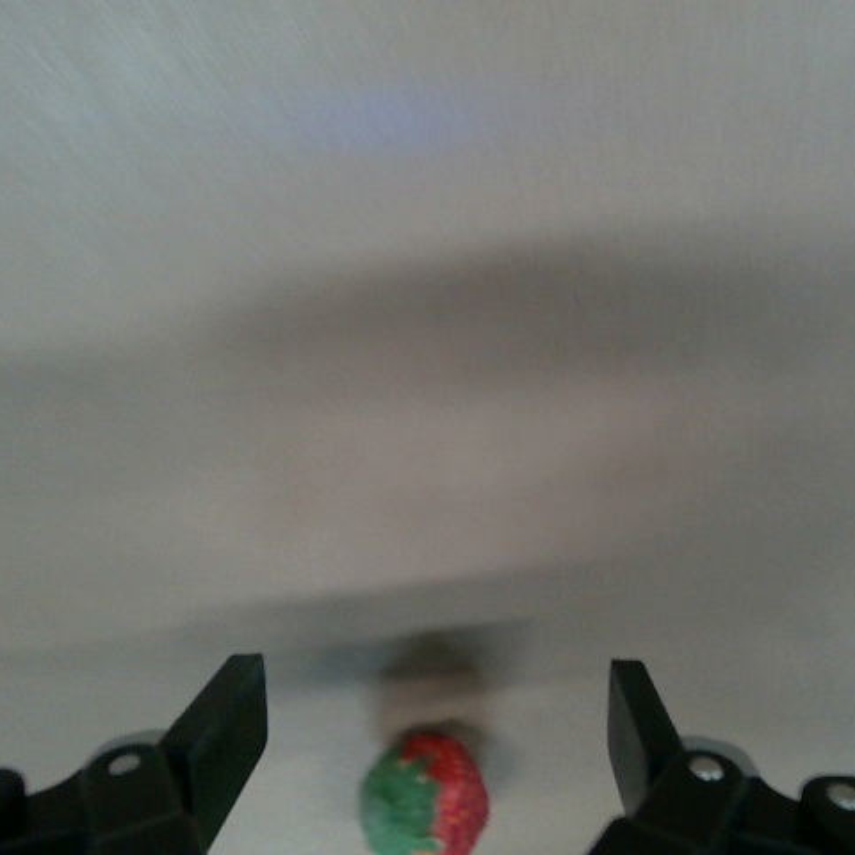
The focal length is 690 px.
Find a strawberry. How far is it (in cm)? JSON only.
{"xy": [426, 795], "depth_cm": 16.7}
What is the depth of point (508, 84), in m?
0.136
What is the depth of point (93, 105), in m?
0.131
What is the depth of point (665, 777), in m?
0.106
